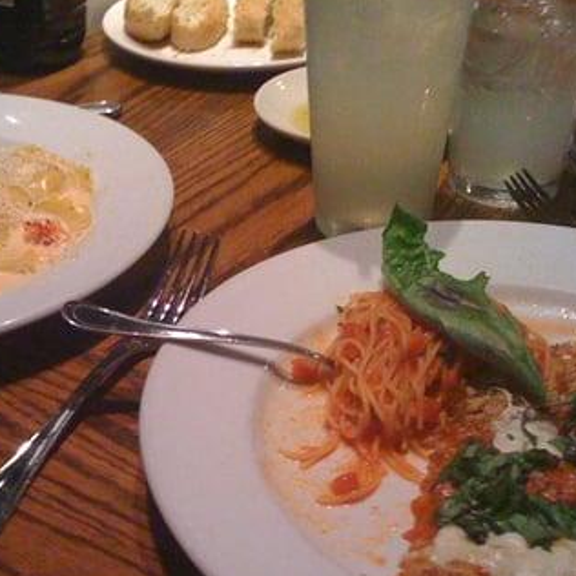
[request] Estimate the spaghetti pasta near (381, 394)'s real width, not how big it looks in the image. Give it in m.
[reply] 0.088 m
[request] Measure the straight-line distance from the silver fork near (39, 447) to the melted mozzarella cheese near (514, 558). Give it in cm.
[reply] 21.1 cm
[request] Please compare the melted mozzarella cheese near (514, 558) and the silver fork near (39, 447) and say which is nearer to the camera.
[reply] The melted mozzarella cheese
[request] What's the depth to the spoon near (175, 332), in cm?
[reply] 65.5 cm
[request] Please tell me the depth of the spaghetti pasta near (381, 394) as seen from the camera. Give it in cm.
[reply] 64.0 cm
